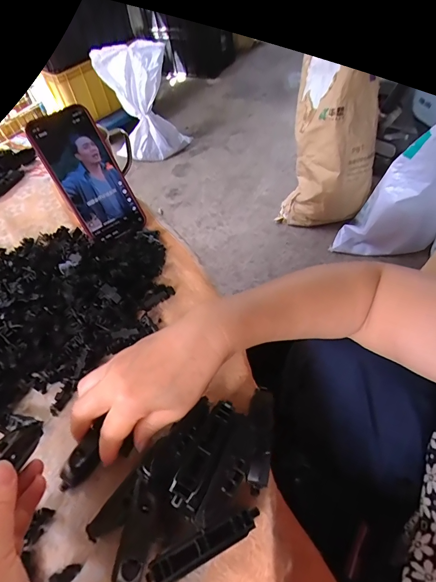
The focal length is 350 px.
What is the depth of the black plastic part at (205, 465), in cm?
26.2
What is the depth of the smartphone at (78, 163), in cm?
41.7
